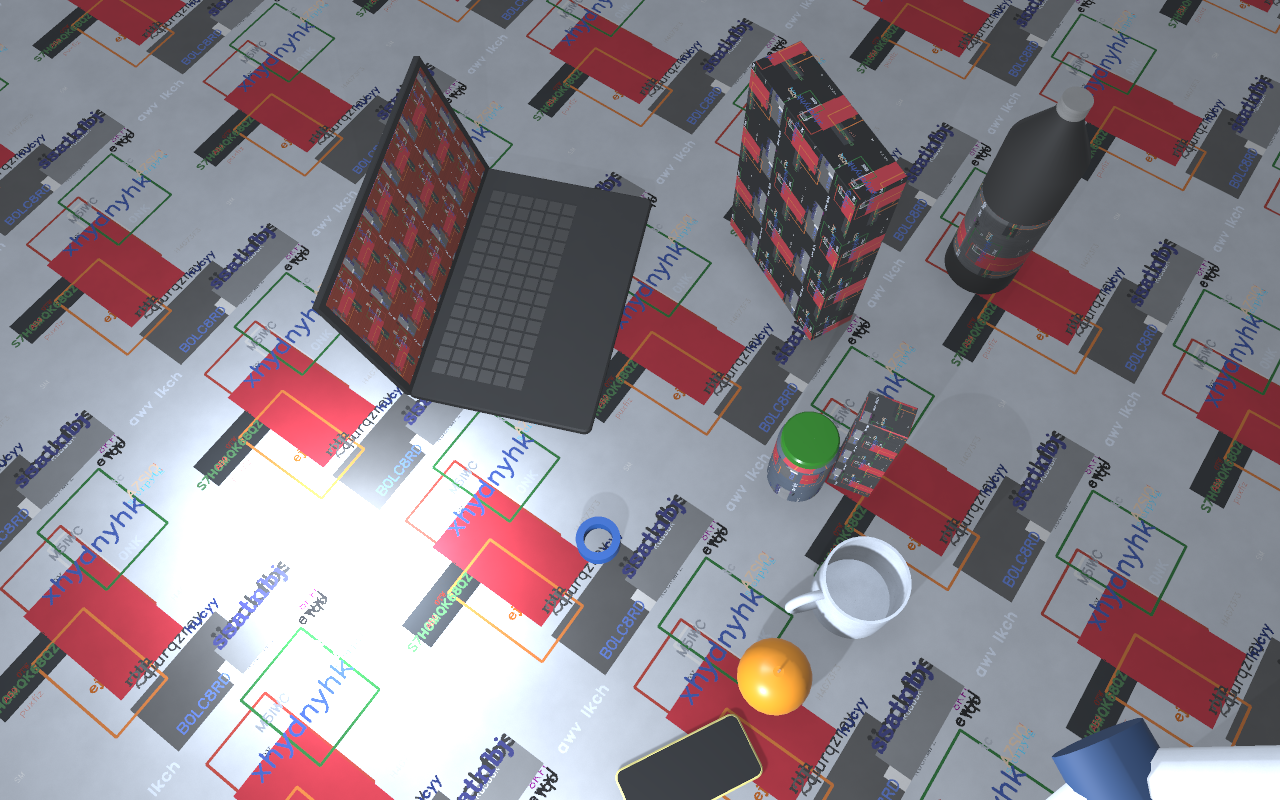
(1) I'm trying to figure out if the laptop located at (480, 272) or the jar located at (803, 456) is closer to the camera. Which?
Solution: jar
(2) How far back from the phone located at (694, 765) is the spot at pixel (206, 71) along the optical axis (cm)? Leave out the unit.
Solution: 36.2
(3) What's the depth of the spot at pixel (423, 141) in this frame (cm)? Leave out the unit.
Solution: 114.8
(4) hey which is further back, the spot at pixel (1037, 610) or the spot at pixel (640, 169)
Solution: spot at pixel (640, 169)
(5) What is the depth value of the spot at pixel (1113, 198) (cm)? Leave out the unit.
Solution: 128.6
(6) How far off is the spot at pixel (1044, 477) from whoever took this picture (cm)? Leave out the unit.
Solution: 114.1
